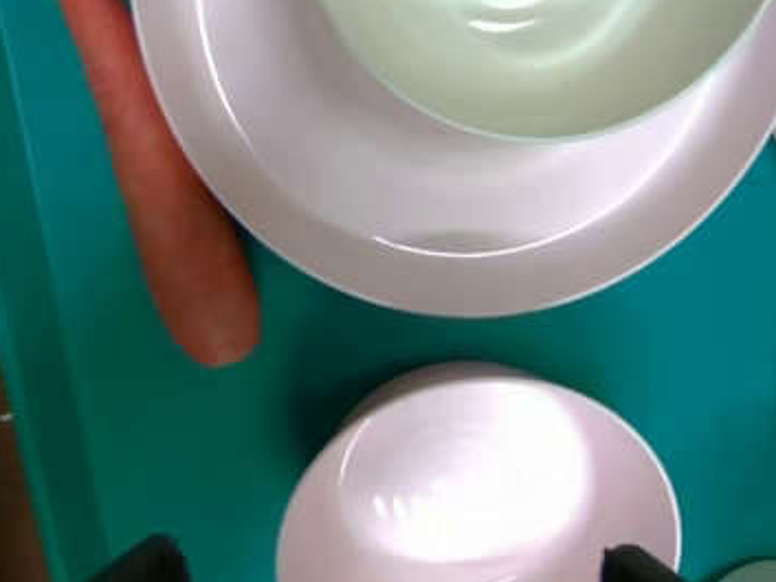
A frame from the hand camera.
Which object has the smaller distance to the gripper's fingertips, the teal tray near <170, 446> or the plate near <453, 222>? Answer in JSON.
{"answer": "plate"}
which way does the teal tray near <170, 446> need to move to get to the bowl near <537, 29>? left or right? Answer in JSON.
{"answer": "right"}
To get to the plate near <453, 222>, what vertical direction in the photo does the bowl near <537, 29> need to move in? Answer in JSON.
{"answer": "down"}
